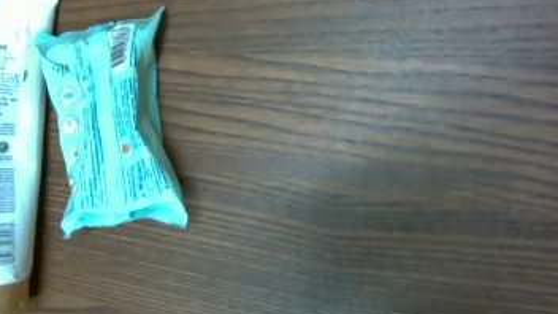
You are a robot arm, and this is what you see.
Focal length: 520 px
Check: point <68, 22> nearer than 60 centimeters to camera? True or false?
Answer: true
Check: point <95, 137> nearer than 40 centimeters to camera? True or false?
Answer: true
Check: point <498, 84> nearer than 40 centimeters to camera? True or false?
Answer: true
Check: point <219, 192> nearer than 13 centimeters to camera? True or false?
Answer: false
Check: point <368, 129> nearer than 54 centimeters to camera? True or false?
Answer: true
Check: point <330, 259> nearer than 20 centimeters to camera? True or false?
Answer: false
